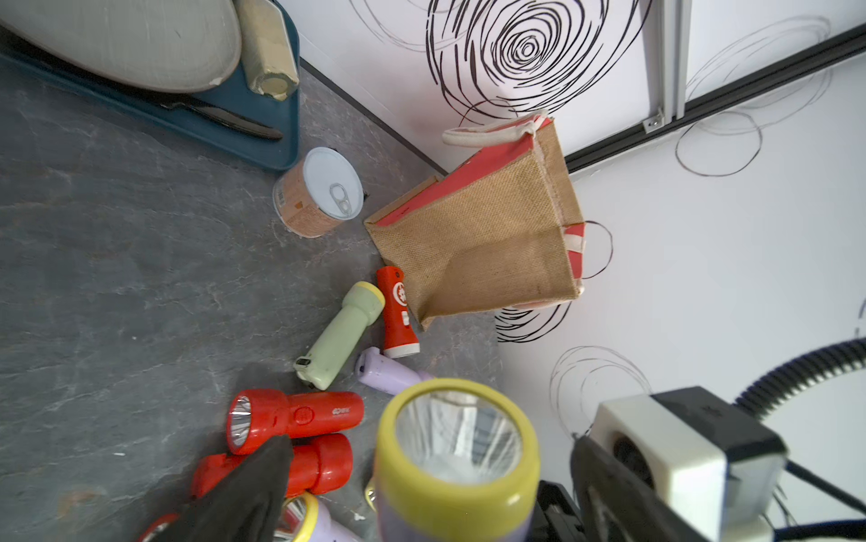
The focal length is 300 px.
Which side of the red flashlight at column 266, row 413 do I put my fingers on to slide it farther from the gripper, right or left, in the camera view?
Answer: right
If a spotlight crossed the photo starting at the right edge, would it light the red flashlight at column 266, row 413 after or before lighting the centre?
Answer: after
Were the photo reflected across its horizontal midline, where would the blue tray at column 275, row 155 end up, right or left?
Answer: left
